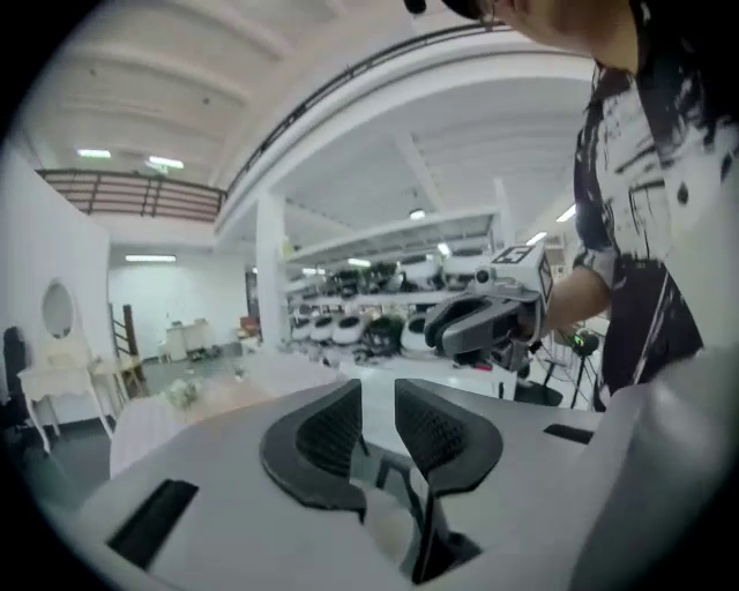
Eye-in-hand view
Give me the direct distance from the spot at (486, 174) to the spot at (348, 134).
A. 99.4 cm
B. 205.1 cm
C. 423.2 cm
B
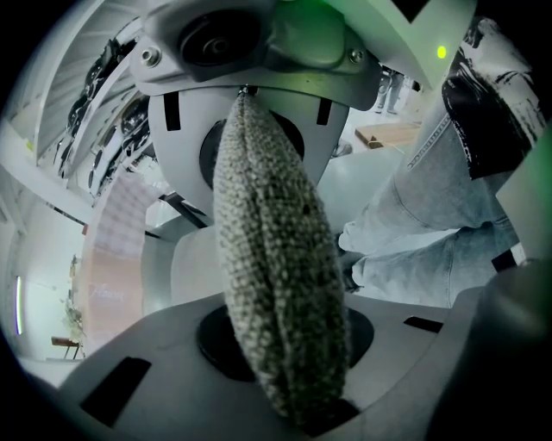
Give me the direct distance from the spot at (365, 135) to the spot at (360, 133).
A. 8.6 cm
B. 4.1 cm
A
